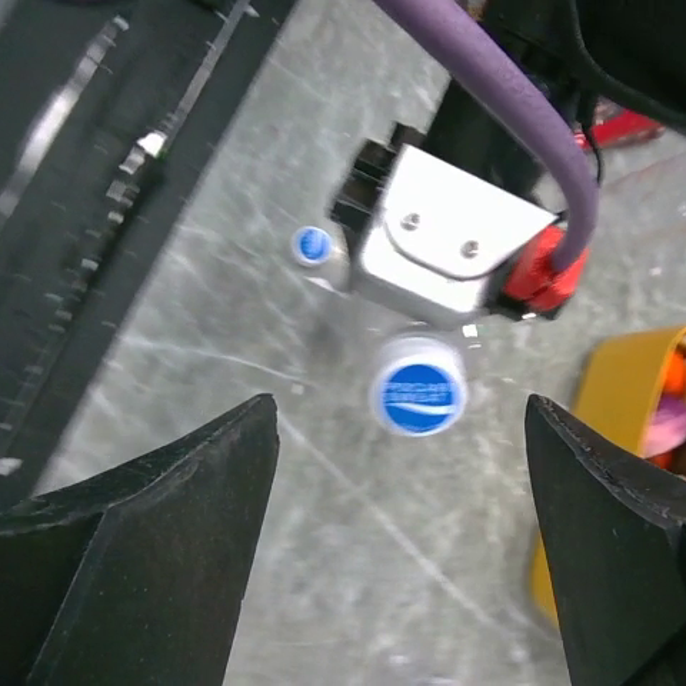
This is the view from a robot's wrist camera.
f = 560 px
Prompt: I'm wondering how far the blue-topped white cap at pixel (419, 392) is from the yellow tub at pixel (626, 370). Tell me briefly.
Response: Around 36 cm, point to point.

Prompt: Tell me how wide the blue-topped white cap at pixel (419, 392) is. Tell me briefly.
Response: Just about 3 cm.

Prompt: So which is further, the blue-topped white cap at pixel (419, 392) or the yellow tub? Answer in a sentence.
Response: The yellow tub is further.

